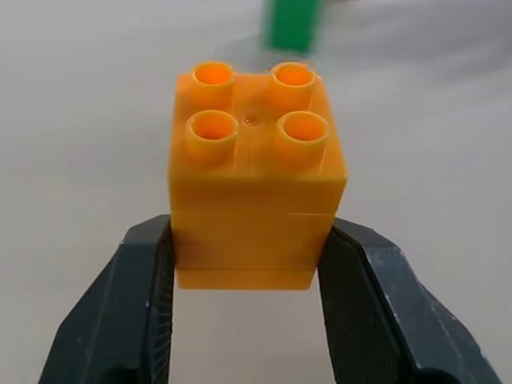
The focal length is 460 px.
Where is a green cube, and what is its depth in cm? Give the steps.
Location: (294, 4)
Edge pixels: (267, 1), (319, 15)
Size in the image = √((319 − 267)² + (15 − 1)²) = 54 px
Actual size ≈ 3.1 cm
Depth = focal length × actual size ÷ size in the image = 460 × 3.1 ÷ 54 = 26.4 cm
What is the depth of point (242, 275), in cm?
10.0
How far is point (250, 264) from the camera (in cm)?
9.8
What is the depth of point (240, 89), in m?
0.098
